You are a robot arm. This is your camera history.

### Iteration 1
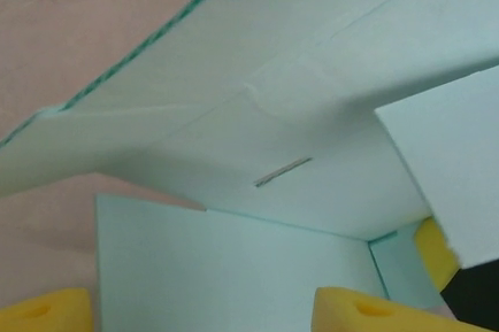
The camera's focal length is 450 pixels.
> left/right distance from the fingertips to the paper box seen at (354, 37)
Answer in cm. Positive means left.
-2.7

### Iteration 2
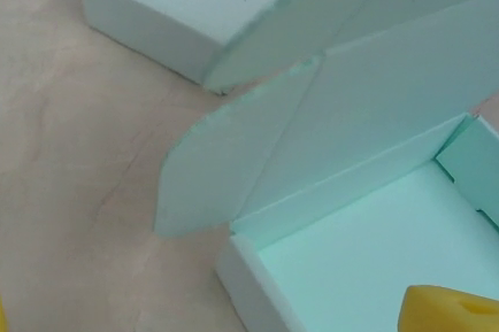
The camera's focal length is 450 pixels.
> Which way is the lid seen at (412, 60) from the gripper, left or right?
right

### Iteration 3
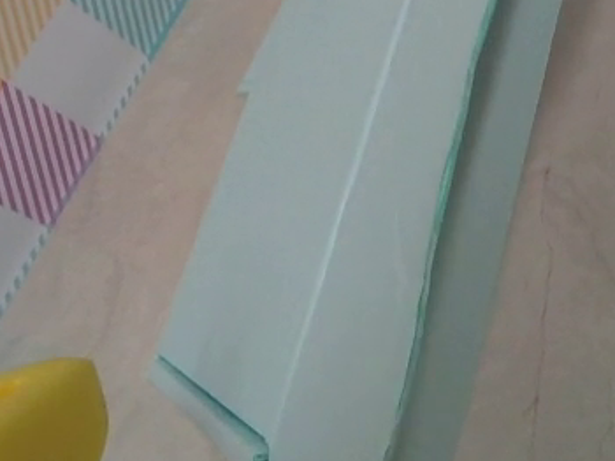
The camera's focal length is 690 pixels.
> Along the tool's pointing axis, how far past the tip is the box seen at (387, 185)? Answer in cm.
5.3
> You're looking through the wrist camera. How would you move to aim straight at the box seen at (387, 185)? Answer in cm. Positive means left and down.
[+0.6, -0.2]
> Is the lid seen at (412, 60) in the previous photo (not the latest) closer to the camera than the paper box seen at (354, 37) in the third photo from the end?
nope
